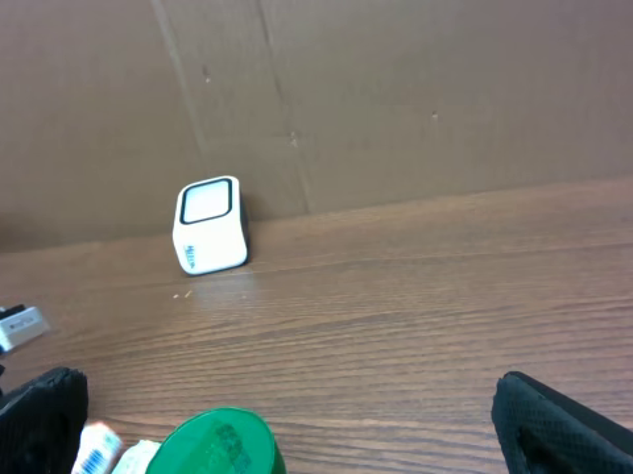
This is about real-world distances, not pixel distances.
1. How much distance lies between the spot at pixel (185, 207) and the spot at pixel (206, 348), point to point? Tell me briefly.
Approximately 0.224 m.
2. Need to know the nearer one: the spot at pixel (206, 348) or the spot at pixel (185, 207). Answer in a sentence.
The spot at pixel (206, 348) is closer.
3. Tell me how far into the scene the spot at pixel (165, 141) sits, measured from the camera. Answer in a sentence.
The depth is 0.637 m.
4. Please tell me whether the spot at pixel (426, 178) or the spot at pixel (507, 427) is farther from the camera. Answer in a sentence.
The spot at pixel (426, 178), it's more distant.
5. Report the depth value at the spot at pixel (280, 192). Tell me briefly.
Somewhere near 0.642 m.
